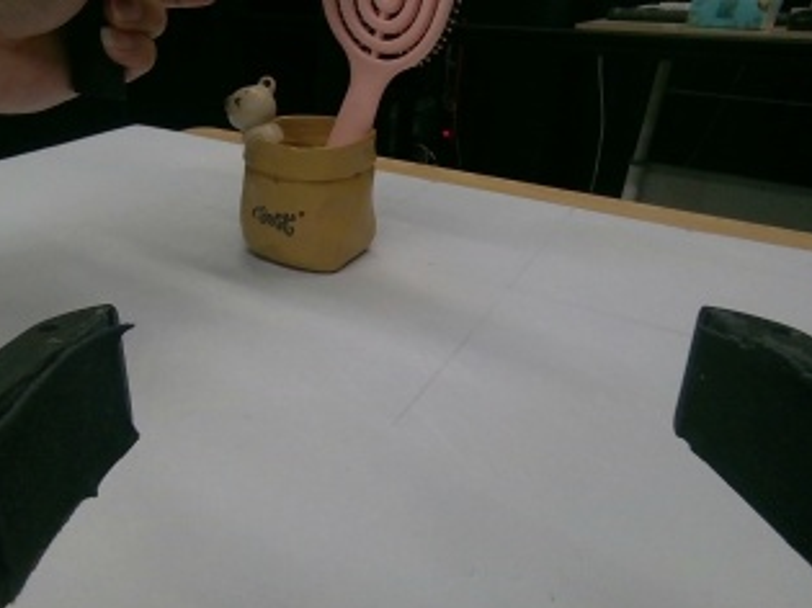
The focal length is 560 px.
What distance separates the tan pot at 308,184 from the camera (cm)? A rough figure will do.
Its depth is about 31 centimeters.
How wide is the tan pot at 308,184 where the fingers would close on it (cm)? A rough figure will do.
Somewhere near 8 centimeters.
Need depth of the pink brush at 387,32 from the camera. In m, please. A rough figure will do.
Estimated at 0.29 meters.
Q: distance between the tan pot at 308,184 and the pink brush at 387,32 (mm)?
The distance is about 89 millimeters.
